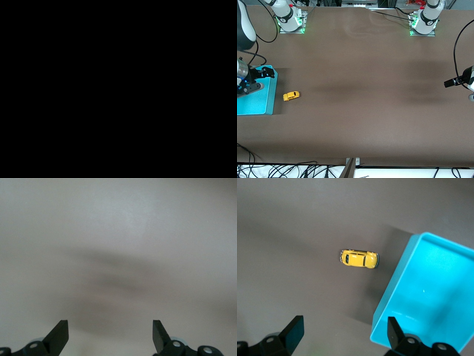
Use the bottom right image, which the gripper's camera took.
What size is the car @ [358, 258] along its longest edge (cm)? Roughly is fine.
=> 11 cm
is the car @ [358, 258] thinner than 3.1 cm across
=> No
